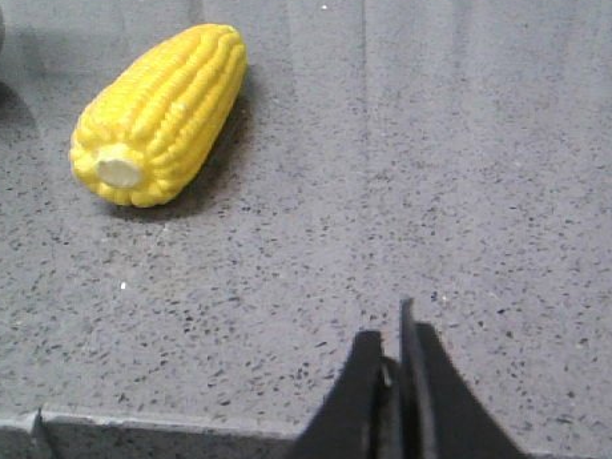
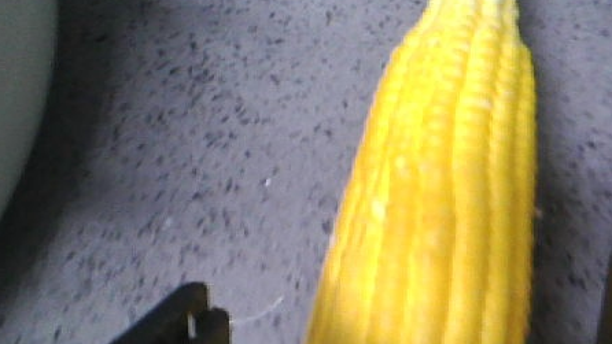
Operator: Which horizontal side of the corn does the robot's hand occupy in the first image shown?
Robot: right
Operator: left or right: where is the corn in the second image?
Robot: right
